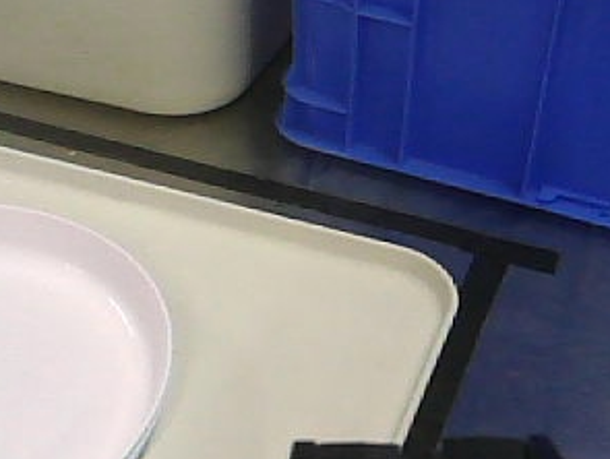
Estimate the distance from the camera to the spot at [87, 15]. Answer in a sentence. The scene depth at the spot at [87, 15] is 0.530 m.
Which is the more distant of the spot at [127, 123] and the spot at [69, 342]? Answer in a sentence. Comparing the spot at [127, 123] with the spot at [69, 342], the object at greater depth is the spot at [127, 123].
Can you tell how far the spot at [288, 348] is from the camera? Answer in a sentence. From the viewpoint of this photo, the spot at [288, 348] is 0.416 m away.
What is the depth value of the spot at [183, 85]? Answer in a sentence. The estimated depth of the spot at [183, 85] from the camera is 0.544 m.
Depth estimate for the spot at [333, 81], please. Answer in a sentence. In this image, the depth of the spot at [333, 81] is roughly 0.509 m.
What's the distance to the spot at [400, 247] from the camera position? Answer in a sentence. The spot at [400, 247] has a depth from the camera of 0.453 m.
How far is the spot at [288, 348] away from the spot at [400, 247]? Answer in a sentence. The direct distance between the spot at [288, 348] and the spot at [400, 247] works out to 0.073 m.
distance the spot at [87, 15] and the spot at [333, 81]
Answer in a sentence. The straight-line distance between the spot at [87, 15] and the spot at [333, 81] is 0.128 m.
